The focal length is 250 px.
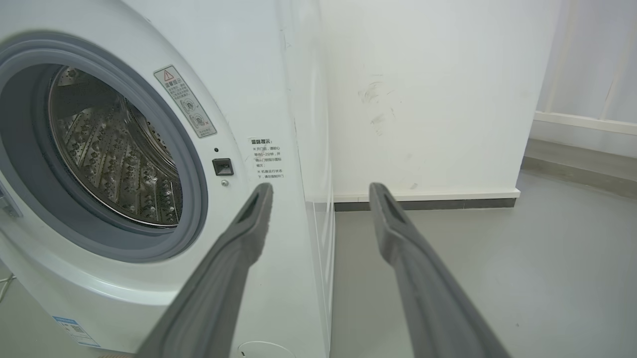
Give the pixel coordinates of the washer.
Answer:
[318,189]

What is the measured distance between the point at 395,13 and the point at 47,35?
774mm

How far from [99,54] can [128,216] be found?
0.354m

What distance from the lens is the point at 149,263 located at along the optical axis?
41.1cm

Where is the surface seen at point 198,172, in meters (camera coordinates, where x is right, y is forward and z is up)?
(-0.154, 0.318, 0.005)

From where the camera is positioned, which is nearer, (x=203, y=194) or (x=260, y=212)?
(x=260, y=212)

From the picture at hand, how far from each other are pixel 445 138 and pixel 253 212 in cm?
91.1

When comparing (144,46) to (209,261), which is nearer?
(209,261)

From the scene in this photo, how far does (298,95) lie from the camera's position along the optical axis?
0.280 meters

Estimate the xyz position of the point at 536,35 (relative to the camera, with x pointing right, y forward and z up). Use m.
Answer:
(0.651, 0.694, 0.419)

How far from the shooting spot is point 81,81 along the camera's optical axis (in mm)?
516

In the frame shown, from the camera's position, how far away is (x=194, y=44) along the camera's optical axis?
0.227m

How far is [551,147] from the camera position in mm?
1260

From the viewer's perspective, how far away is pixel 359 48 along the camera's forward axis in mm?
768

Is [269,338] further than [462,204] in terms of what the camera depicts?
No

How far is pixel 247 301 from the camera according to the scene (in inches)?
15.64

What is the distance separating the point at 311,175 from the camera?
0.335m

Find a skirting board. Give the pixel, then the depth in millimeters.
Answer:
[423, 198], 956 millimeters

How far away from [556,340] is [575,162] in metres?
1.004
